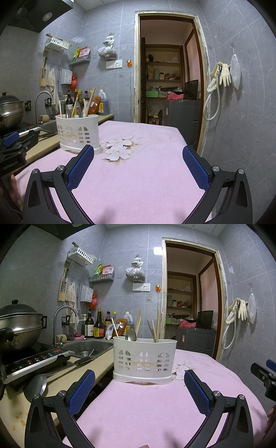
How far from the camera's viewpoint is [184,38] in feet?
5.416

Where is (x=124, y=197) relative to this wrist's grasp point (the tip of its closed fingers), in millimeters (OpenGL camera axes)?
(-25, -125, -32)

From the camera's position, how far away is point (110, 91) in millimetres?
1023

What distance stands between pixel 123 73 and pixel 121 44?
334 millimetres

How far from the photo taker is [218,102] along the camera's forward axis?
75.3 cm

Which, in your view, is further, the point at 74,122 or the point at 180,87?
the point at 180,87

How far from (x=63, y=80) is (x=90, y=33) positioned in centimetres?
69.1

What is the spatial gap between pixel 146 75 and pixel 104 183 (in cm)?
223.6

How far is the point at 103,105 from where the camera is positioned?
0.953 meters

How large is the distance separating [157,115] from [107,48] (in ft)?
5.296

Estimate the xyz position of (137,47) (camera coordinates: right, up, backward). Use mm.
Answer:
(9, 680, -911)

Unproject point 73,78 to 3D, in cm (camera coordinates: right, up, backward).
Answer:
(-70.8, 40.0, -98.3)

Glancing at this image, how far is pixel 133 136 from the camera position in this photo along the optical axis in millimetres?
489

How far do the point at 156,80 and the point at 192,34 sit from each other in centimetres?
124.5

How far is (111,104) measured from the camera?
1.045m

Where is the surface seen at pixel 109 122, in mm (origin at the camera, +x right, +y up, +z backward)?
(-190, -48, -716)

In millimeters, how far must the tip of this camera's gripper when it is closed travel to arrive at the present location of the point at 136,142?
310

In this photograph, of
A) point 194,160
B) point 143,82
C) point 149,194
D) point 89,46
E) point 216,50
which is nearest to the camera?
point 194,160

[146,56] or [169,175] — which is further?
[146,56]

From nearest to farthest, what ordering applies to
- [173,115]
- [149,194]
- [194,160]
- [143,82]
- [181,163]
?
[194,160], [149,194], [181,163], [173,115], [143,82]

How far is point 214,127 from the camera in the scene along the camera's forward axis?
881 mm

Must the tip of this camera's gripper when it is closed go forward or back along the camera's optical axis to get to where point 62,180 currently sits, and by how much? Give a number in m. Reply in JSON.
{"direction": "back", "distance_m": 0.079}

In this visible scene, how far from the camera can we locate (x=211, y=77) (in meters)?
0.804

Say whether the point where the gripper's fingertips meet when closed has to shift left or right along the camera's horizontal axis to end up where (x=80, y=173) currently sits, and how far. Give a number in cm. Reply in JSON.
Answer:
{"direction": "left", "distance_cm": 5.1}

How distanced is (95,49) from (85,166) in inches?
49.31

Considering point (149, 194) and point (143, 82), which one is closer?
point (149, 194)

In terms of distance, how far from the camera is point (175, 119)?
1338 mm
